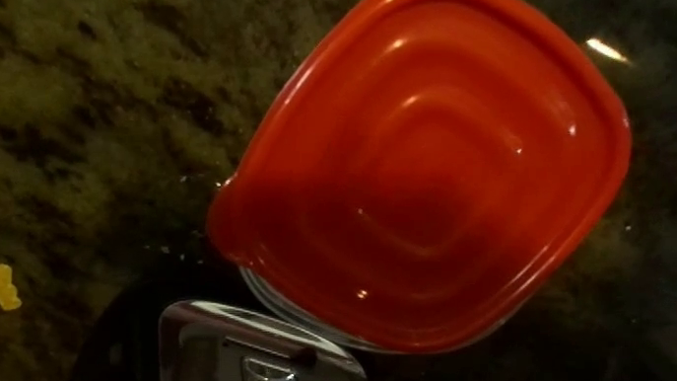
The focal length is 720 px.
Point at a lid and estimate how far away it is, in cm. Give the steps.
Pixel: (426, 167)
Edges: (305, 319), (549, 21)
Span in the image = sqrt((549 - 305)^2 + (319 - 21)^2) = 385 px
Actual span ≈ 16.4 cm
Depth = focal length * actual span / span in the image = 720 * 16.4 / 385 = 30.7 cm
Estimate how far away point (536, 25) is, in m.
0.287
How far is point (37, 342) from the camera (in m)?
0.455
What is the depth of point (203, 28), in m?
0.362
